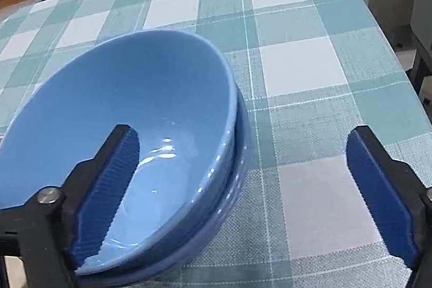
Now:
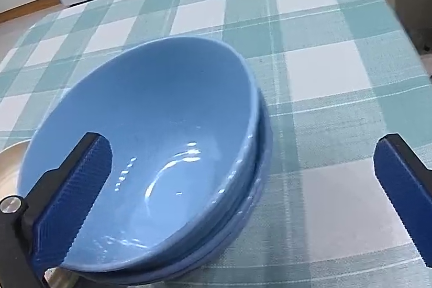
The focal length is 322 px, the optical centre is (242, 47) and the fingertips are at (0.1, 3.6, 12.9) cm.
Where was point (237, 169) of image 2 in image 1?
[216, 165]
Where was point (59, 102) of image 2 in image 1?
[31, 98]
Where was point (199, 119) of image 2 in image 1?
[175, 114]
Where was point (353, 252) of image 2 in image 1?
[334, 248]
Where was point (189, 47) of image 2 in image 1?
[166, 41]
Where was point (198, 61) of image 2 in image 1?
[175, 55]
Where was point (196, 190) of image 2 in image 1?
[172, 188]
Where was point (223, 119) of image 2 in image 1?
[200, 114]
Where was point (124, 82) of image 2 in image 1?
[100, 76]
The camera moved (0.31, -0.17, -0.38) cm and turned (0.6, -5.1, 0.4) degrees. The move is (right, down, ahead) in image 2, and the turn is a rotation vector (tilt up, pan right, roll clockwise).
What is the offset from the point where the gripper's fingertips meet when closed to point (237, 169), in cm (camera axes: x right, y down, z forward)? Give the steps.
Match in image 1: (216, 165)
Lens distortion: small
Corrected for the turn = (216, 165) rotated by (-0.6, 5.1, -0.4) degrees = (246, 169)
Parallax in x = 246 − 237 = 9 px, too small to triangulate
Estimated depth ≈ 12.8 cm
Right of the camera ≈ -0.2 cm
Down from the camera ≈ 5.1 cm
Offset = (right, down, depth) − fingertips = (-0.2, 5.1, 12.8) − (0.1, 3.6, 12.9) = (-0.3, 1.5, -0.1) cm
Between the fingers? maybe
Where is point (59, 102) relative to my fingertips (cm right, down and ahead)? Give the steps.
Match in image 1: (31, 98)
Lens distortion: too large to triangulate
Estimated depth ≈ 21.5 cm
Right of the camera ≈ -14.0 cm
Down from the camera ≈ 4.2 cm
Offset = (right, down, depth) − fingertips = (-14.0, 4.2, 21.5) − (0.1, 3.6, 12.9) = (-14.1, 0.6, 8.6) cm
Between the fingers? no
